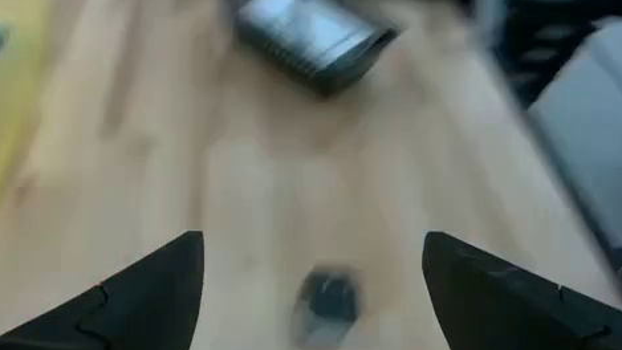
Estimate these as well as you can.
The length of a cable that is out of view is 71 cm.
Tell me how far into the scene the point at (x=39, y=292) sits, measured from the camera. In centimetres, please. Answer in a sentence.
The camera is separated from the point at (x=39, y=292) by 25cm.
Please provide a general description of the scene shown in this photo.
The photo is a blurry view of a light wooden surface, with two black gripper fingers reaching in from the lower left and lower right. A small object with a dark top and a paler lower part lies between the fingers, and a dark, boxy object with a pale, shiny face is near the top. Something yellow is partly visible at the left edge, and grey and black items appear at the right.
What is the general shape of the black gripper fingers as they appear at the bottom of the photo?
Angular and tapered
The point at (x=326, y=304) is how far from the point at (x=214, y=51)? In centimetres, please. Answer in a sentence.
Going straight from the point at (x=214, y=51) to the point at (x=326, y=304) covers 29cm.
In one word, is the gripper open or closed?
Open
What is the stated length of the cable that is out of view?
71 cm
